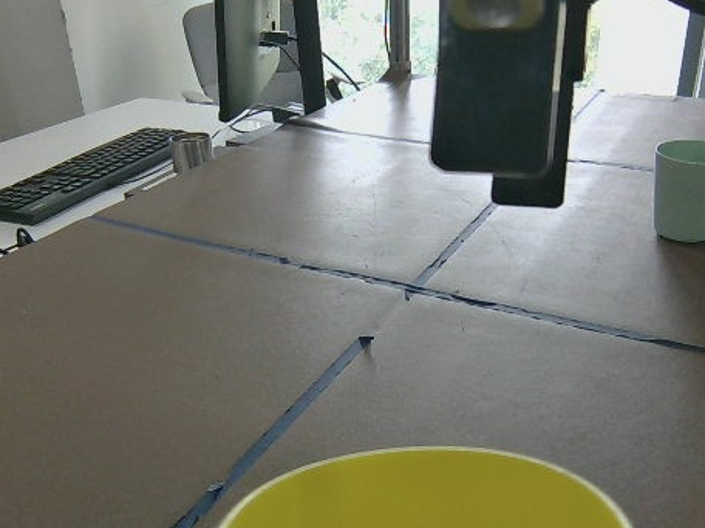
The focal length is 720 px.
Query: Compare the depth of the surface at (215,190) and the surface at (518,99); which is closer to the camera?
Result: surface at (518,99)
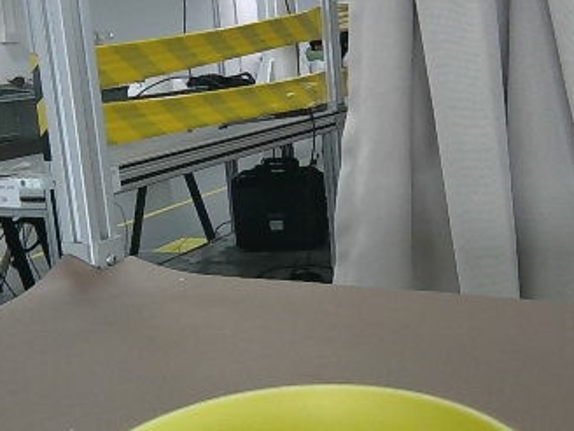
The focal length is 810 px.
Query: Compare the depth of the surface at (205,423) and the surface at (244,351); which is closer to the camera?
Result: surface at (205,423)
